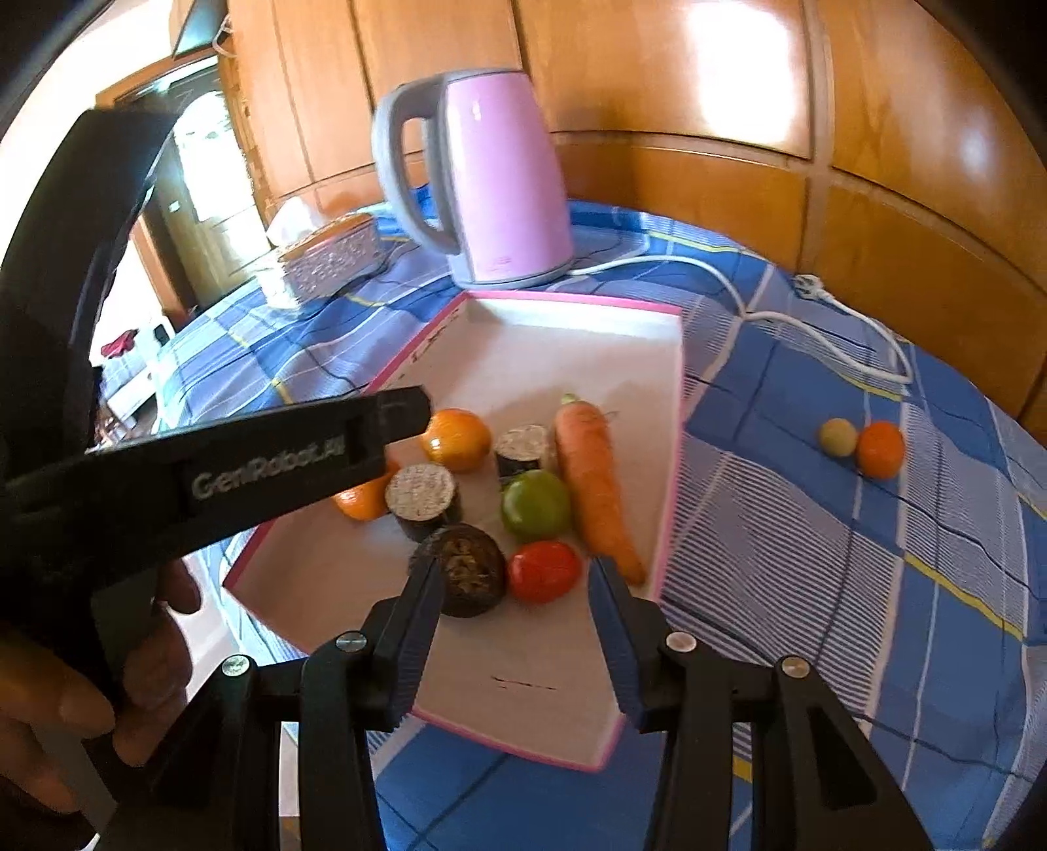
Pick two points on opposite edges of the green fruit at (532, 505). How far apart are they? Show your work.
Physical size ≈ 3.0 cm
Edges: (501, 510), (570, 501)
Size in pixels = √((570 - 501)² + (510 - 501)²) = 70 px
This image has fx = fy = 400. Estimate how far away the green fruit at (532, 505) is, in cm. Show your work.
Depth = focal length · physical size / size in pixels = 400 · 3.0 / 70 = 17.1 cm
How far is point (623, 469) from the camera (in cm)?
21.0
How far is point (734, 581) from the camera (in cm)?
16.1
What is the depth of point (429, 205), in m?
0.635
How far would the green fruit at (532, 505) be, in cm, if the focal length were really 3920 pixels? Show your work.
Depth = focal length · physical size / size in pixels = 3920 · 3.0 / 70 = 168.0 cm
